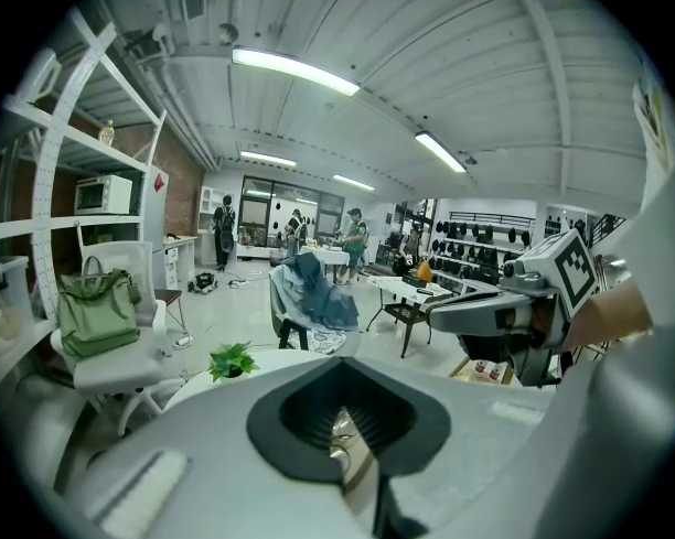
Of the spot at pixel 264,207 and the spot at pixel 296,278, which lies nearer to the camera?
Going with the spot at pixel 296,278.
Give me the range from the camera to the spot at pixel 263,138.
Roughly 8.3 feet from the viewpoint.
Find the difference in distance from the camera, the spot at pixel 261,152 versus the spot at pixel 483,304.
Around 9.8 feet, I think.
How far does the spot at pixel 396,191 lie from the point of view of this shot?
Around 14.1 feet.
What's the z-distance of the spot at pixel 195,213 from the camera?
It's about 10.2 feet away.
